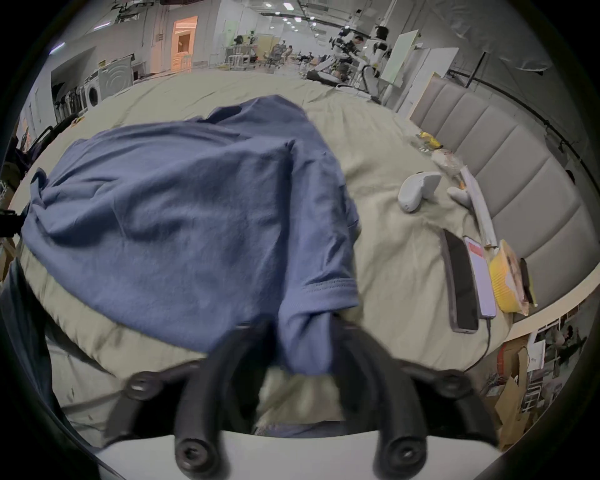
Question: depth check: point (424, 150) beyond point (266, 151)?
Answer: yep

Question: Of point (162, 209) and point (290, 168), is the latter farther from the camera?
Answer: yep

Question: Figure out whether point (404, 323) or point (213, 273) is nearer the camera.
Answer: Point (213, 273).

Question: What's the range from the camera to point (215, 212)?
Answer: Looks like 14.4cm.

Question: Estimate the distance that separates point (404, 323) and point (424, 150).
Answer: Roughly 58.6cm.

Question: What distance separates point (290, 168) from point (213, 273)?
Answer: My estimate is 12.2cm.

